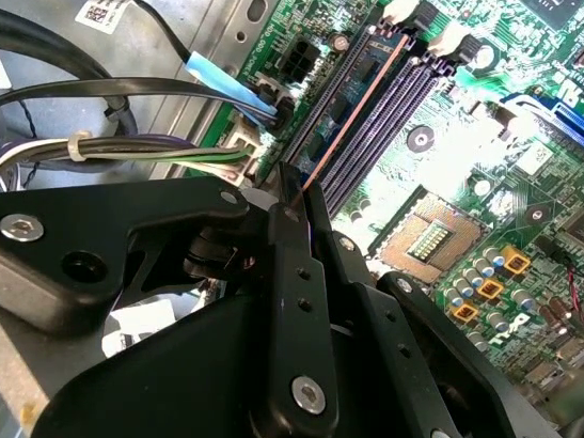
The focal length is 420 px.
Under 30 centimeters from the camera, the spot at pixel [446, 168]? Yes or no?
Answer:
Yes
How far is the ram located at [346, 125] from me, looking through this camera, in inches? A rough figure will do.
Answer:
7 inches
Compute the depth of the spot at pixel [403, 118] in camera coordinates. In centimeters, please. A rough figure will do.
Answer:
17 centimeters
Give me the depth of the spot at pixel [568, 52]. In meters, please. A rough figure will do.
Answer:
0.17 meters
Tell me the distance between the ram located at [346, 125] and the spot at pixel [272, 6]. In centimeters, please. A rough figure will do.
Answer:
5 centimeters
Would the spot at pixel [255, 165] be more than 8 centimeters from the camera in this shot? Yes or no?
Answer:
Yes
